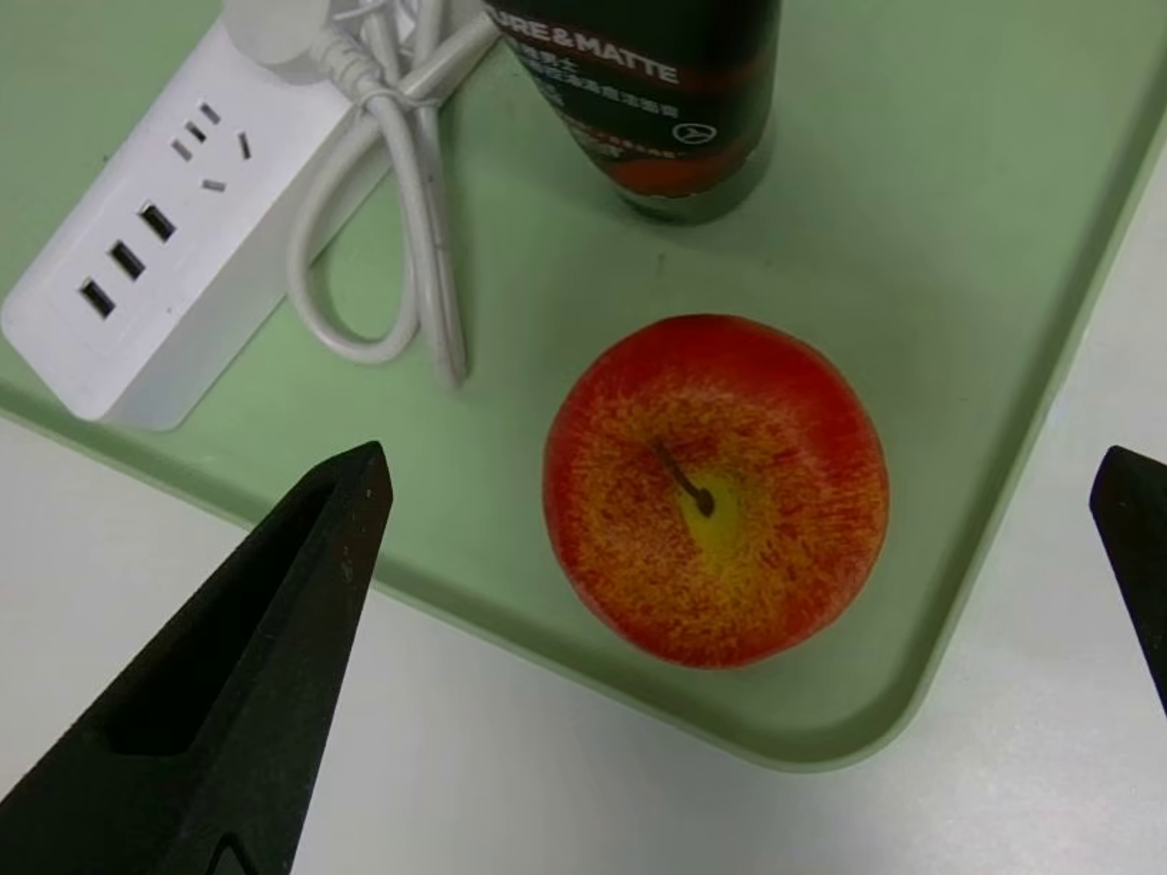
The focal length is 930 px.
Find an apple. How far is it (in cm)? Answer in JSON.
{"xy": [716, 488], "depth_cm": 19.4}
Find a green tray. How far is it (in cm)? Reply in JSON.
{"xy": [912, 246], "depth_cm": 24.3}
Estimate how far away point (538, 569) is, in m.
0.265
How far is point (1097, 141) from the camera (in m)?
0.234
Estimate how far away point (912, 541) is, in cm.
24.6
